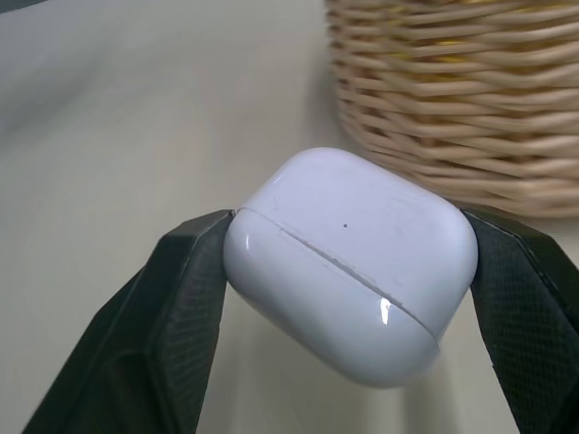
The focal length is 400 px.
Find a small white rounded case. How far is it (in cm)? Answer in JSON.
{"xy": [353, 261], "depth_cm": 7.8}
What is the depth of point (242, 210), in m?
0.090
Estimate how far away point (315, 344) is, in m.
0.076
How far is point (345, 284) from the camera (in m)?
0.075
